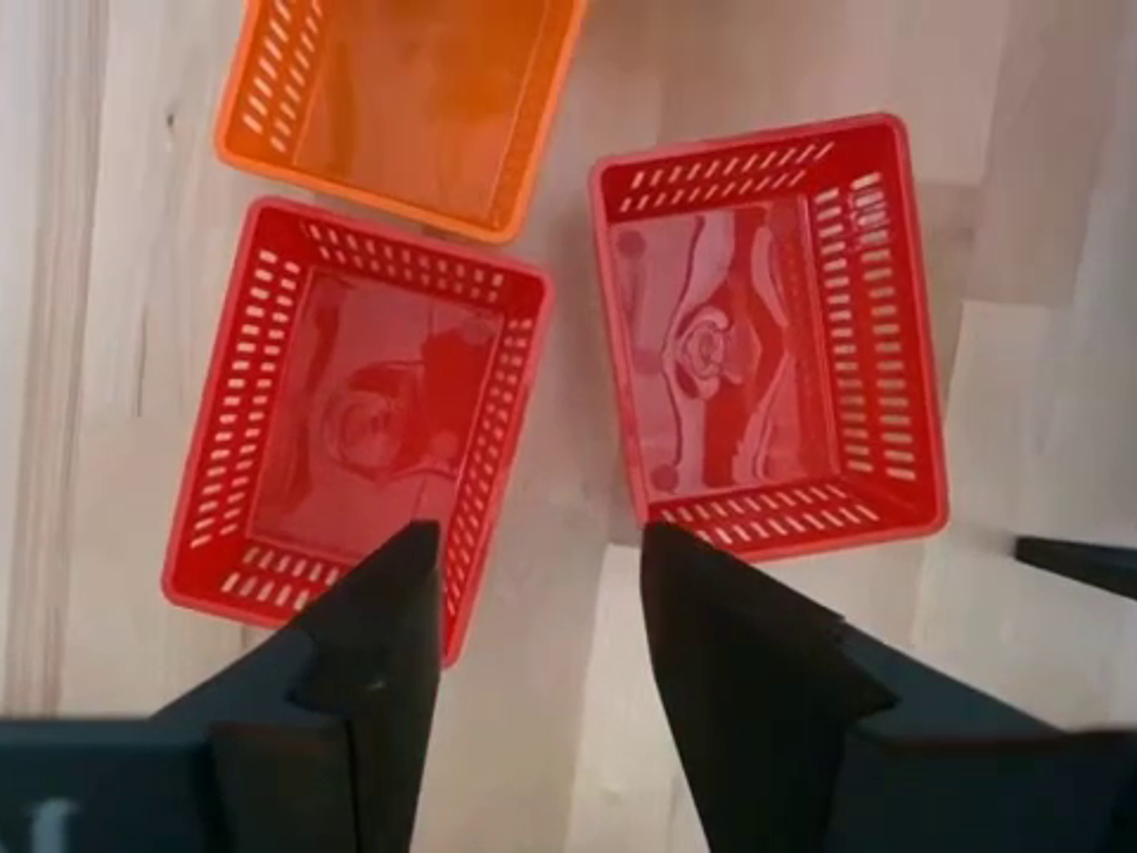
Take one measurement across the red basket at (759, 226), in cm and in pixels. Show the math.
Actual size ≈ 15.2 cm
Edge pixels: (743, 138), (802, 554)
Apparent size = sqrt((802 - 743)^2 + (554 - 138)^2) = 420 px
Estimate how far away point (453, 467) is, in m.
0.335
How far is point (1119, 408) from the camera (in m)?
0.337
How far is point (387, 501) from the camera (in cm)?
33.6
